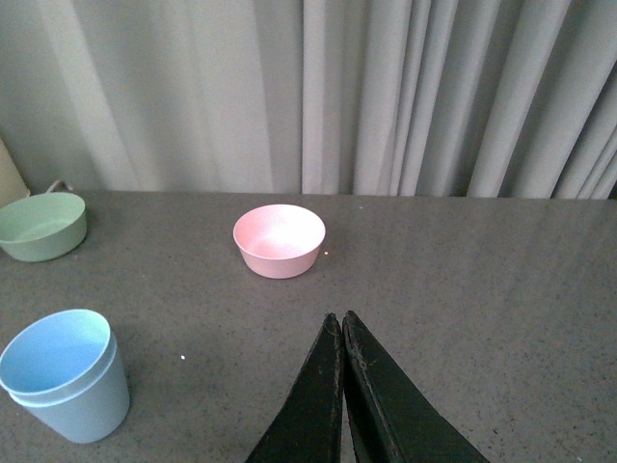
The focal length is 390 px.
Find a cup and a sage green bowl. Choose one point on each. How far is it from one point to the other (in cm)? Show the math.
Cup: pixel (61, 367), depth ≈ 31.8 cm
Sage green bowl: pixel (41, 226), depth ≈ 56.7 cm
Difference in the image plane ≈ 22.8 cm
Depth difference = 56.7 − 31.8 = 24.9 cm
Total distance = √(difference in the image plane² + depth difference²) = √(22.8² + 24.9²) = 33.8 cm
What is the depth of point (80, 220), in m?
0.53
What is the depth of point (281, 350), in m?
0.40
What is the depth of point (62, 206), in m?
0.58
